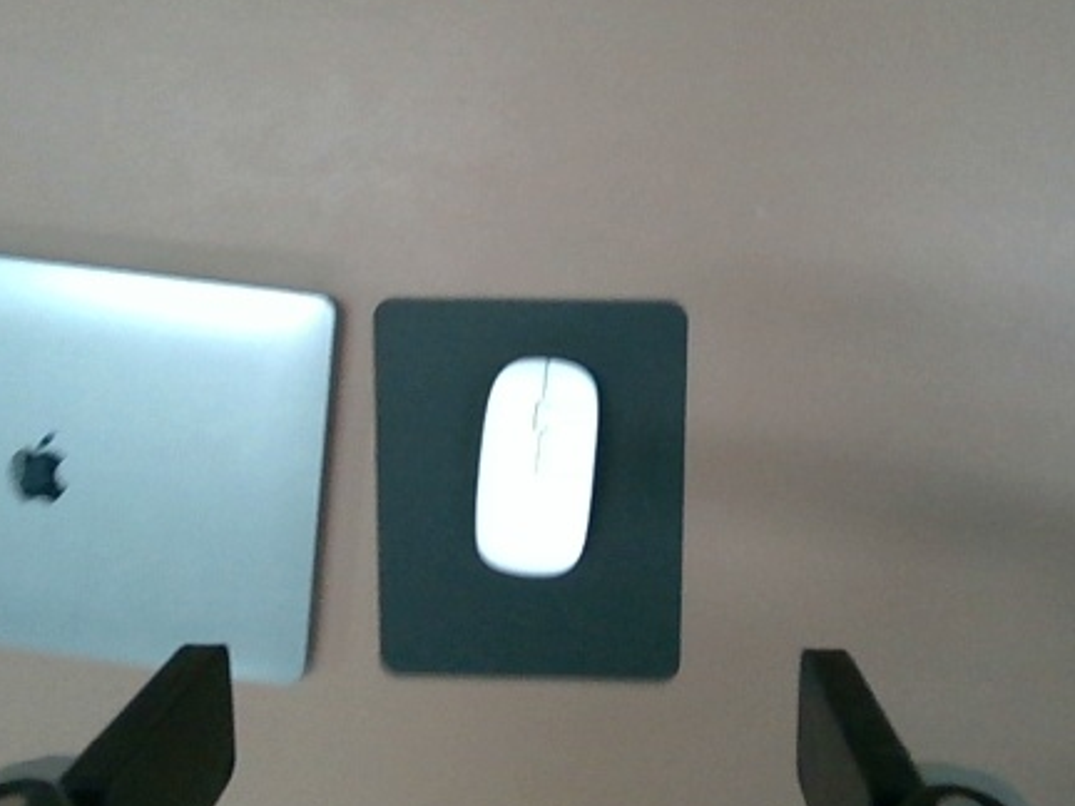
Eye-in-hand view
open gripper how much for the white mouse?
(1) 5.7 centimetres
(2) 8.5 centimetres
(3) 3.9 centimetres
(1) 5.7 centimetres

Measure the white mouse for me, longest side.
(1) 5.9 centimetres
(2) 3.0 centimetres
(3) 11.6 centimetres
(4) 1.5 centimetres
(3) 11.6 centimetres

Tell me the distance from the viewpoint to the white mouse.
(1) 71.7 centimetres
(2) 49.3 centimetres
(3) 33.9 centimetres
(2) 49.3 centimetres

